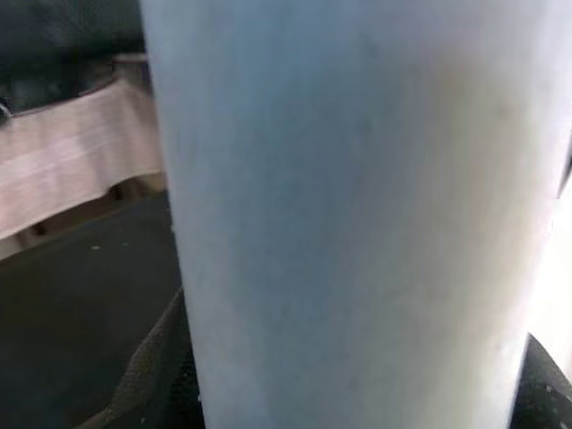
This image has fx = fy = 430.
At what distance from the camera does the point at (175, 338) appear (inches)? Approximately 3 in.
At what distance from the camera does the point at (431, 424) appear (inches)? Approximately 2 in.
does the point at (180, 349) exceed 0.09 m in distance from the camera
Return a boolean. False
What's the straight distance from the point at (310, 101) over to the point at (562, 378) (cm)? Approximately 6 cm.
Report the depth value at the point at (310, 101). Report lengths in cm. Approximately 4 cm.
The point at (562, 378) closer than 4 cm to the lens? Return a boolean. False
